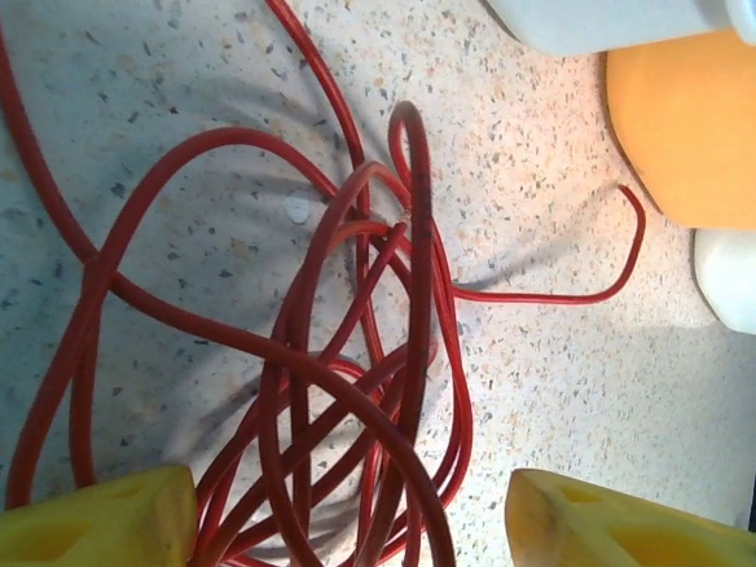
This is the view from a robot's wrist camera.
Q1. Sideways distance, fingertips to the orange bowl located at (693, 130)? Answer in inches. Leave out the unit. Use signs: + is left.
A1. -5.1

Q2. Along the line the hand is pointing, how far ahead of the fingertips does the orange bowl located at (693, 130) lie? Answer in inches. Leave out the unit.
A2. 5.3

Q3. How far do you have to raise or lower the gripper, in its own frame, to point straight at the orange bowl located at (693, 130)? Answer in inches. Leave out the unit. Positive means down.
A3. -1.9

